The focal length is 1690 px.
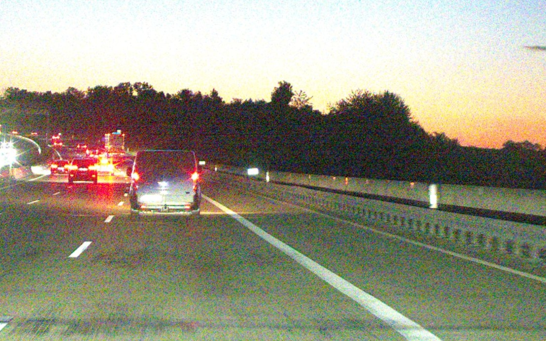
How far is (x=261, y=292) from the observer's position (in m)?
20.9

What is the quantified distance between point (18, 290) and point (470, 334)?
6638 mm

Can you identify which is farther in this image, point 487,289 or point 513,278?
point 513,278

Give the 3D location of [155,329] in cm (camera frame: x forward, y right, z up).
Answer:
(1586, -110, -149)

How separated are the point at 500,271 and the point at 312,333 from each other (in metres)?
10.9

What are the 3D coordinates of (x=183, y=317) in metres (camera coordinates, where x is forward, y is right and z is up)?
(17.36, -0.93, -1.51)

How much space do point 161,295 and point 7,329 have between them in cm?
466

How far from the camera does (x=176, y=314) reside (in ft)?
57.8

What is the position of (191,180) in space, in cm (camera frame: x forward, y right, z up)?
(4510, -218, -26)

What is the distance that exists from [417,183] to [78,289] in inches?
1151

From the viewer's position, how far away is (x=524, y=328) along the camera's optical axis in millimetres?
16747

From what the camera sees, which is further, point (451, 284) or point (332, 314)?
point (451, 284)

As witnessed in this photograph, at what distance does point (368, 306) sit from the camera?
62.5ft

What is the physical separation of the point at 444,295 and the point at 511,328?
424cm

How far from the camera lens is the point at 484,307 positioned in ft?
62.8

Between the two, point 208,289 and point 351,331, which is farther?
point 208,289

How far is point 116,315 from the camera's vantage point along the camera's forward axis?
17.4 meters

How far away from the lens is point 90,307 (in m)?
18.1

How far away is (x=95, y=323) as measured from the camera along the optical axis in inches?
648

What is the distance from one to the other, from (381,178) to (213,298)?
1495 inches

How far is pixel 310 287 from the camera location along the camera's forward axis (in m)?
22.2

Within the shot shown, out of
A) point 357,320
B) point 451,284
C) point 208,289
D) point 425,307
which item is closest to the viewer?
point 357,320

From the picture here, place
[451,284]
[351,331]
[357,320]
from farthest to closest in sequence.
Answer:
[451,284]
[357,320]
[351,331]
